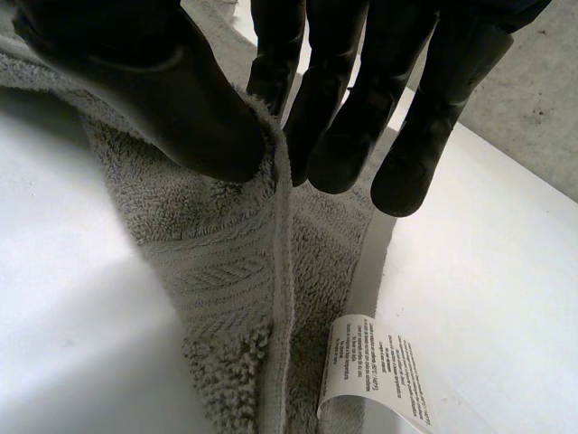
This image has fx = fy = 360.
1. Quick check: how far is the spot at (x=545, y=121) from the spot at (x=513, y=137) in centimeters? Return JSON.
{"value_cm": 5}
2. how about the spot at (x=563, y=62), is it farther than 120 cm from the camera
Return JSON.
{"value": false}
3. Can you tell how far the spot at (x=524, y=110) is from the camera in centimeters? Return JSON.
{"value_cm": 57}
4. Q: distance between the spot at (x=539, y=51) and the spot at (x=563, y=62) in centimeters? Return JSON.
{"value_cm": 4}
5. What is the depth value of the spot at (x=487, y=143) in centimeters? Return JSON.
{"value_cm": 59}
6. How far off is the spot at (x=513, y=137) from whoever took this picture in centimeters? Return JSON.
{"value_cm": 58}
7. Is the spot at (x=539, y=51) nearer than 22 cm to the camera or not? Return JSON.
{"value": false}
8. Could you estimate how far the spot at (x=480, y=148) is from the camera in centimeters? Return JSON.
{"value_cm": 57}
